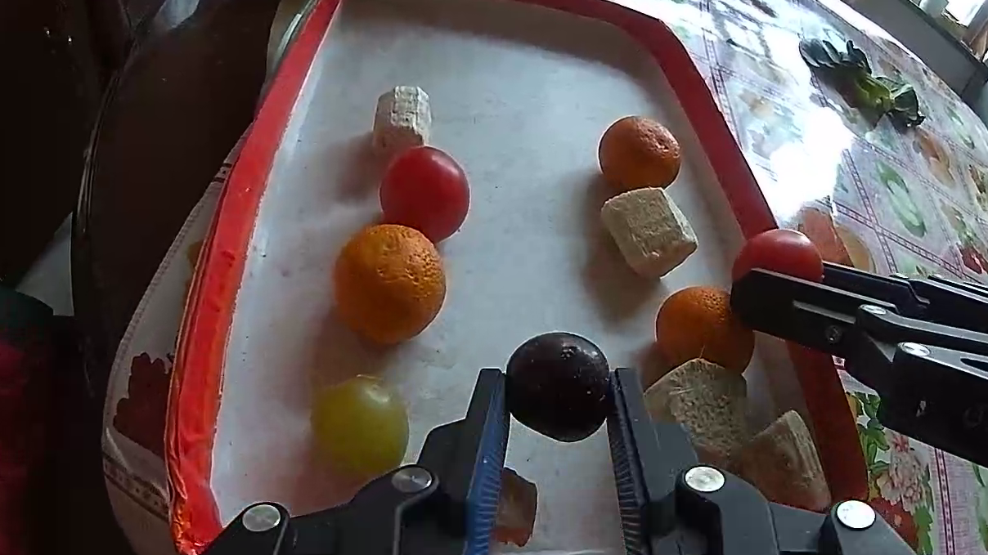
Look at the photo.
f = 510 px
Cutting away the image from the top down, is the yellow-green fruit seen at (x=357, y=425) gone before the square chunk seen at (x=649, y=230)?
no
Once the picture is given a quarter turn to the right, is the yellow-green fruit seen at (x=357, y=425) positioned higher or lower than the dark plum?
higher
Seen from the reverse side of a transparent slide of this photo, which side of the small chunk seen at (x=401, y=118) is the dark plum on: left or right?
left
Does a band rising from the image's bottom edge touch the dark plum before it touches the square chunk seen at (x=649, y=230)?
yes
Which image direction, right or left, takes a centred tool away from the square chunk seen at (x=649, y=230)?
left
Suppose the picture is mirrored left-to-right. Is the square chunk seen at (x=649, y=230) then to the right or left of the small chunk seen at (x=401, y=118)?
left
